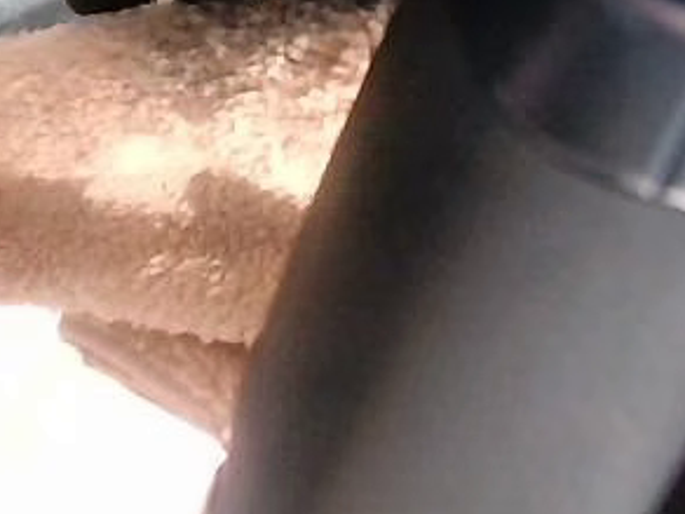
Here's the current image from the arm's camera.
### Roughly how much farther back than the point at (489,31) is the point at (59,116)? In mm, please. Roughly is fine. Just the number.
35

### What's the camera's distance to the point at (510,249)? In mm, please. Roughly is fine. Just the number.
58

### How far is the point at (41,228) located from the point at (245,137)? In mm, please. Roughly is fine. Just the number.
32

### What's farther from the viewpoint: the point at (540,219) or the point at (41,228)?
point at (41,228)

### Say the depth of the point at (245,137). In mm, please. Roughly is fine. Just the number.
87

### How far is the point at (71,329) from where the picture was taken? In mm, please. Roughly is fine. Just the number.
114

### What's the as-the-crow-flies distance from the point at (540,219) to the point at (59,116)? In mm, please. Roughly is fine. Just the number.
64

